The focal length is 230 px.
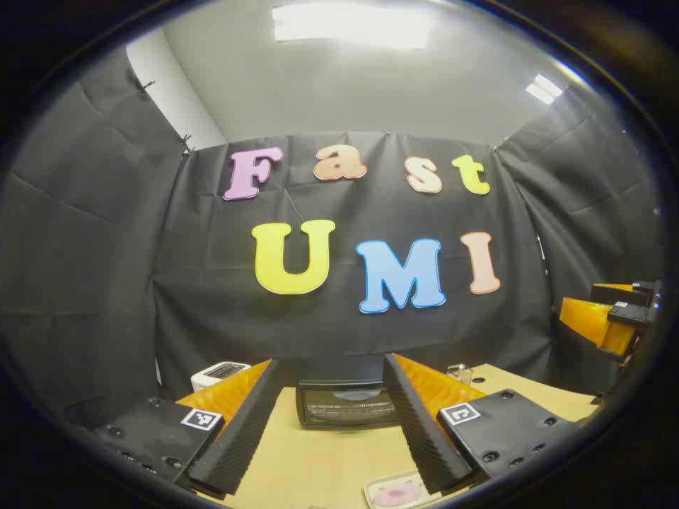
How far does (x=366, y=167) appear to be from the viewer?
3.469 feet

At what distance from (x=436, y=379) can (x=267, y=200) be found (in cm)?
107.2

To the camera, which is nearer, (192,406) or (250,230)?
(192,406)

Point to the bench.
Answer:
(310,459)

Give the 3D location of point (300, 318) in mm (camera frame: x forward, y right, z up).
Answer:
(854, -151, -288)

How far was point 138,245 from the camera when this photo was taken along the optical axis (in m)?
0.724

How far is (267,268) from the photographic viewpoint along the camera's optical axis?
90.6 cm

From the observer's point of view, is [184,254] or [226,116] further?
[226,116]

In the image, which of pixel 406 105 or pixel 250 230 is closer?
pixel 250 230

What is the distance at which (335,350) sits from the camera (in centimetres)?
81.8

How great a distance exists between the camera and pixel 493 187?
41.25 inches

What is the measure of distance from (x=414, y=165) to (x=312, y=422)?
1294 millimetres

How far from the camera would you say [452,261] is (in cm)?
91.7

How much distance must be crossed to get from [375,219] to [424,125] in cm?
226.0

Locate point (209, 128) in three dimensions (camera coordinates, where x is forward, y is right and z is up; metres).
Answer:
(2.013, -1.539, 1.772)

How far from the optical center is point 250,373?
11.7cm

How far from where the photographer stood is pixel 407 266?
0.905 meters

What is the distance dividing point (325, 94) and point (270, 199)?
1957 mm
